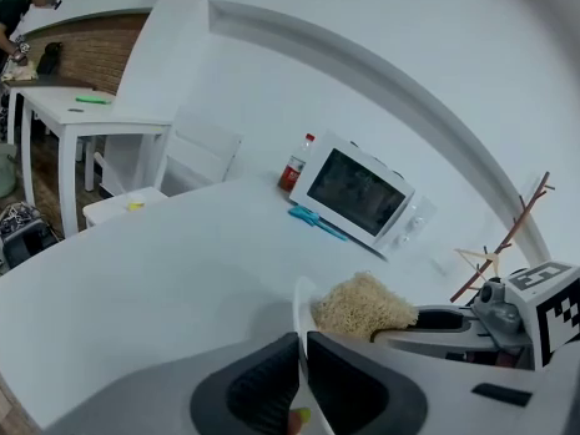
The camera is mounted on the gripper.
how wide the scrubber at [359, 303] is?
0.058 meters

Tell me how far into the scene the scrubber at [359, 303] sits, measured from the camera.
0.163 meters

